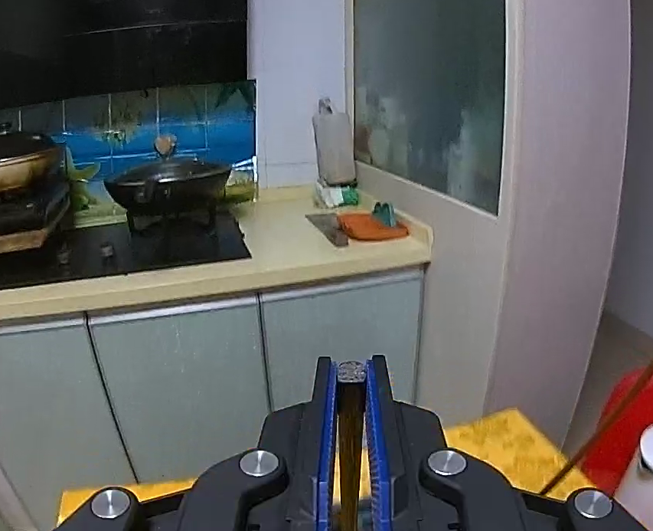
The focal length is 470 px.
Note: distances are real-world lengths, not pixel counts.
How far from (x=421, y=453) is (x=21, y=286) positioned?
1017mm

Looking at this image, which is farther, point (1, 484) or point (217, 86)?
point (217, 86)

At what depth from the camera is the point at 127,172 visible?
1.033 m

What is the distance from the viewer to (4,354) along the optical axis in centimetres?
81.9

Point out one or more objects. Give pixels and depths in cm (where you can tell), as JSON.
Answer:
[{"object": "yellow table", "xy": [507, 431], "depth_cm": 61.3}, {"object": "dark brown chopstick", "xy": [350, 485]}]

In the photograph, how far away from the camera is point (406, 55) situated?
1.047m

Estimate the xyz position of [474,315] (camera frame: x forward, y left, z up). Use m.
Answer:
(0.908, -0.294, -0.100)

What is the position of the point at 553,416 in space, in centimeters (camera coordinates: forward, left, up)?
(100.6, -54.3, -36.7)

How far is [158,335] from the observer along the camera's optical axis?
91.9 centimetres

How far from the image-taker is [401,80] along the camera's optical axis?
1.094m

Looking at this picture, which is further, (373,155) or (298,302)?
(373,155)

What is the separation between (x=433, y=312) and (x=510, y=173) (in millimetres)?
418

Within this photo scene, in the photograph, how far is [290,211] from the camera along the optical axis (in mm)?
1342

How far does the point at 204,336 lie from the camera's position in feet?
3.120

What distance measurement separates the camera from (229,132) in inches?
53.65

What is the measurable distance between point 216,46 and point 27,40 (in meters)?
0.534

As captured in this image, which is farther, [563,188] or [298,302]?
[298,302]

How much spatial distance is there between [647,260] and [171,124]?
2.071 metres
